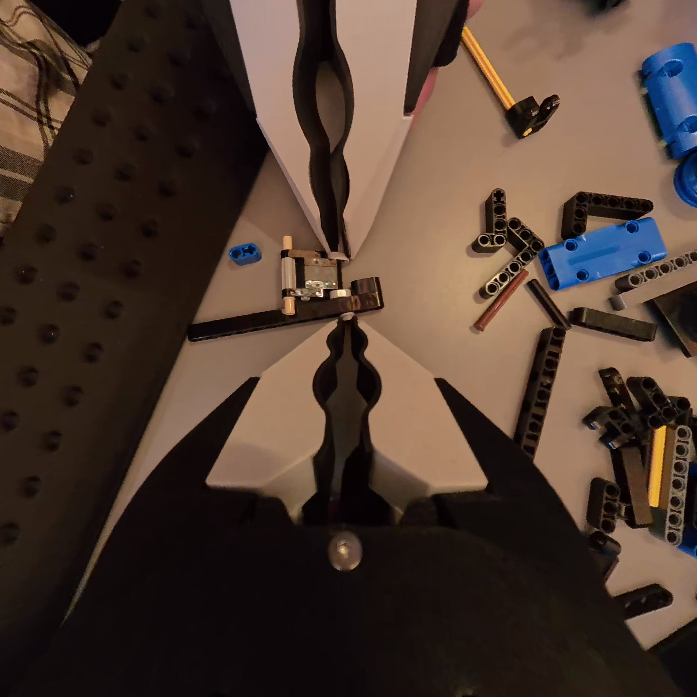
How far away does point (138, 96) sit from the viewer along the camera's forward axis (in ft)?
0.484

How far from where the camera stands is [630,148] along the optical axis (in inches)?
6.31

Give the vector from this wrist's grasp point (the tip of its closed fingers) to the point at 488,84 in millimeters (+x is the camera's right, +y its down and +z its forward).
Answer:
(79, -135, 13)

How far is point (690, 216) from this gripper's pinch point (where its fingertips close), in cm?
19.1

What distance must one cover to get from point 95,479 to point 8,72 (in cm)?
20.3

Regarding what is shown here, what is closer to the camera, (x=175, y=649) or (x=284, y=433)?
(x=175, y=649)

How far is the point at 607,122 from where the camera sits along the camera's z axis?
162 millimetres

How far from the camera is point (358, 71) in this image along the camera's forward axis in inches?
3.88

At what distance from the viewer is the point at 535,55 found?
0.545ft

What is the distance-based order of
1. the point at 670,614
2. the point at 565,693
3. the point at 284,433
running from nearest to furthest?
the point at 565,693
the point at 284,433
the point at 670,614

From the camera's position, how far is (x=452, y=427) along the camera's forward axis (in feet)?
0.254

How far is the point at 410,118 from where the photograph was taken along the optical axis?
0.104m

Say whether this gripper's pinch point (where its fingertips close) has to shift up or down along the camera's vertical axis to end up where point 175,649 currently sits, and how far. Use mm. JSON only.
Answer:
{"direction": "down", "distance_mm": 55}

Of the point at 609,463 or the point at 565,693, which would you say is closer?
the point at 565,693

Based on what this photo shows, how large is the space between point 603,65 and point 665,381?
17.8 cm

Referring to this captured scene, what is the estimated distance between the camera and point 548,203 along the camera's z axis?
159 millimetres

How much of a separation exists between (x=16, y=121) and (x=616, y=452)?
13.49 inches

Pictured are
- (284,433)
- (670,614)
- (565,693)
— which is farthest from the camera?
(670,614)

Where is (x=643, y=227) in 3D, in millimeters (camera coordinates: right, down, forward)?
(150, -62, 148)

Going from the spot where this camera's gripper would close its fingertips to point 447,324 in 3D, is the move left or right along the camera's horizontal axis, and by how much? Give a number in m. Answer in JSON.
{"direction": "right", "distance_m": 0.052}

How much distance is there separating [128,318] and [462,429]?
15.2 cm

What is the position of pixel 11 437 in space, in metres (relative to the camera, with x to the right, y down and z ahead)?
(-0.154, 0.041, 0.134)

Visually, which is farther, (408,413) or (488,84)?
(488,84)

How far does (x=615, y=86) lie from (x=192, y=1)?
232 mm

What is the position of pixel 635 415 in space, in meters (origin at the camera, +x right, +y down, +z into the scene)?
(0.138, 0.032, 0.141)

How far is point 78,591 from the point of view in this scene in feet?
0.482

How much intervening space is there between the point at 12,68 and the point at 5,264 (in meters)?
0.098
